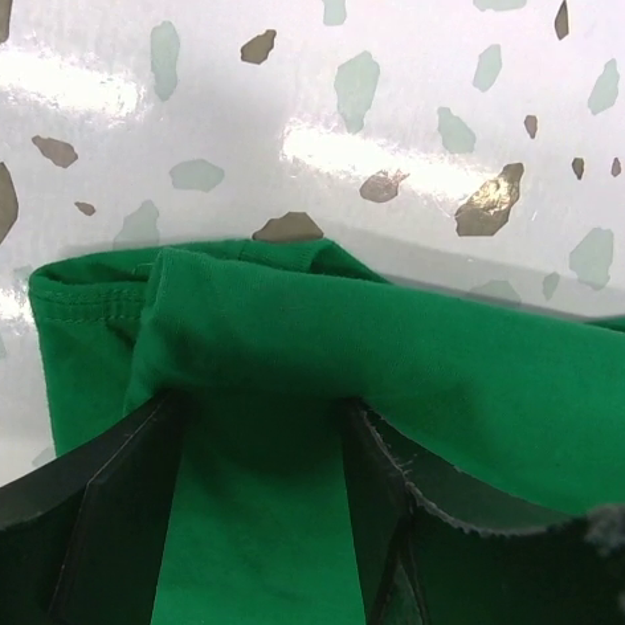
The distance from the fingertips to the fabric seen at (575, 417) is ten centimetres.
